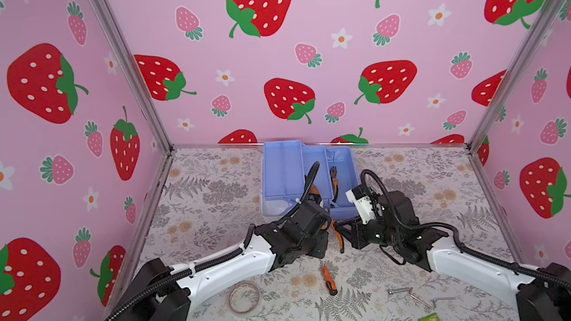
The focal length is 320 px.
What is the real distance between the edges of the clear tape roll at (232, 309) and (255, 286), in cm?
8.2
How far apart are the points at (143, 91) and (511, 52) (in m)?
1.167
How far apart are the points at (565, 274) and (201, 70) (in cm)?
102.3
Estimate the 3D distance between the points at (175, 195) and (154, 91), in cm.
36.1
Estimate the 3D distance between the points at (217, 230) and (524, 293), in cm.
80.7
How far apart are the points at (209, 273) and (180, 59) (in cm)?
76.6
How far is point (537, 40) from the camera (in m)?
0.919
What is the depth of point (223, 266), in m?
0.508
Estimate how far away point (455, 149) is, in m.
1.243
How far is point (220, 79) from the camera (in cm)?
106.5
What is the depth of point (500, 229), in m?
1.022
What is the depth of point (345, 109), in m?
1.161
